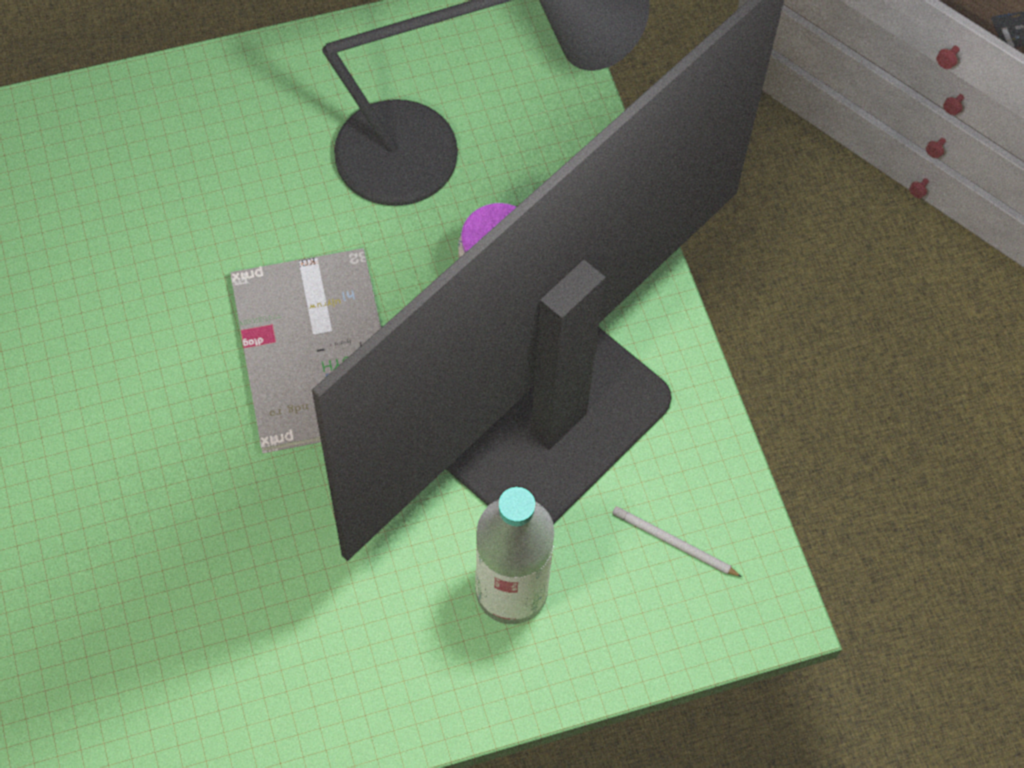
The nearer to the camera, of the monitor at (545,310) and the book at (300,336), is the monitor.
In this image, the depth of the bottle at (513,557) is roughly 1.53 m.
As far as I can tell, the pen at (674,541) is 1.70 m from the camera.
From where the picture was taken, point (222,619) is about 1.66 m away.
The distance between the lens and point (605,356) is 1.78 m.
